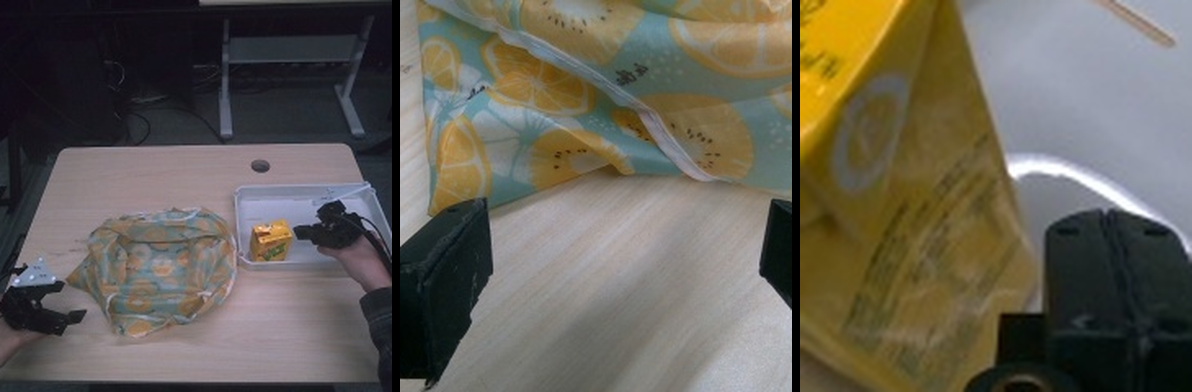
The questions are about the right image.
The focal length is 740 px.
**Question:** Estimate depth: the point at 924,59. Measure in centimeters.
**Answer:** Roughly 8.8 centimeters.

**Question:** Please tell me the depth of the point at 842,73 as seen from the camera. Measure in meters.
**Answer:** It's about 0.078 meters away.

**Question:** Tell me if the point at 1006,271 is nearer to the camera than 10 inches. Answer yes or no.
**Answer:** Yes

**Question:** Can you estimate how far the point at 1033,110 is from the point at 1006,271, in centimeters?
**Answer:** Roughly 8.0 centimeters.

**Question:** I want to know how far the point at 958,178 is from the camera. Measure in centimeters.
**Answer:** I'd say 10.9 centimeters.

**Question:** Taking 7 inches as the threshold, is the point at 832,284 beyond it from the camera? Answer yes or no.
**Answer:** No

